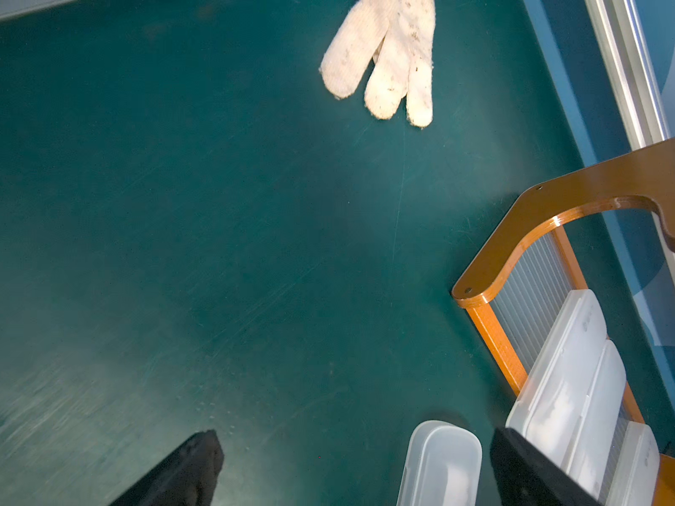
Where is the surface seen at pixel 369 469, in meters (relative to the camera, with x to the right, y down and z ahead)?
(0.024, 0.148, 0.196)

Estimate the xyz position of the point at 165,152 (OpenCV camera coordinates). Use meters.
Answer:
(-0.094, -0.051, 0.167)

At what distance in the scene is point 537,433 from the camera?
236 mm

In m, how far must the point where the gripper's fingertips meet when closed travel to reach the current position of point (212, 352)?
0.106

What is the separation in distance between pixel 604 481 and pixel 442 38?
1.756 ft

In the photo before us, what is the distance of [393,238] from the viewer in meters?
0.230

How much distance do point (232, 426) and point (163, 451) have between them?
34 millimetres

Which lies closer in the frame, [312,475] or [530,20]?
[312,475]

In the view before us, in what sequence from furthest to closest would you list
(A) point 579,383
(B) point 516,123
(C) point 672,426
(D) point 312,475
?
1. (C) point 672,426
2. (B) point 516,123
3. (A) point 579,383
4. (D) point 312,475

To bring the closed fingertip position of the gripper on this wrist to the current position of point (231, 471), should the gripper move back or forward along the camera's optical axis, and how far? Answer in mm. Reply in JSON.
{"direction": "forward", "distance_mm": 69}

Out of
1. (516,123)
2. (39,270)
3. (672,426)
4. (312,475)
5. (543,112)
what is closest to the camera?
(39,270)

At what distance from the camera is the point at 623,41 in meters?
0.299

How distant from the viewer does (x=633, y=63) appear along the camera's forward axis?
11.83 inches

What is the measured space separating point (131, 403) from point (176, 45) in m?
0.184

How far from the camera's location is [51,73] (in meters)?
0.151

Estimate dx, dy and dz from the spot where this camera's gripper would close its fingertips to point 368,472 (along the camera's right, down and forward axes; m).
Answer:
(0.017, 0.092, 0.104)

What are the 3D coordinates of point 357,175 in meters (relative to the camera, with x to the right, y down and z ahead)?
(0.016, -0.054, 0.222)

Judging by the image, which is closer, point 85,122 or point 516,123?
point 85,122

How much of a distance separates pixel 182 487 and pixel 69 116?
16.8 cm

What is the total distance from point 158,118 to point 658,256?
65.0 cm

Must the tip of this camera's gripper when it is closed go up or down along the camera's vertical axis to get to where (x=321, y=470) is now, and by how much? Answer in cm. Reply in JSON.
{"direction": "down", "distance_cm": 7.9}

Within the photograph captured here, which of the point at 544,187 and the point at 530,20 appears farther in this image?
the point at 530,20

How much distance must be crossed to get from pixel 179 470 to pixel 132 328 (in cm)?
10.0

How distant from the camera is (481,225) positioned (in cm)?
28.3

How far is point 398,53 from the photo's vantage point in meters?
0.239

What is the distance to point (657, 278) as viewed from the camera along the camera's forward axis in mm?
423

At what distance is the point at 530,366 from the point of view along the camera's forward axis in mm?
279
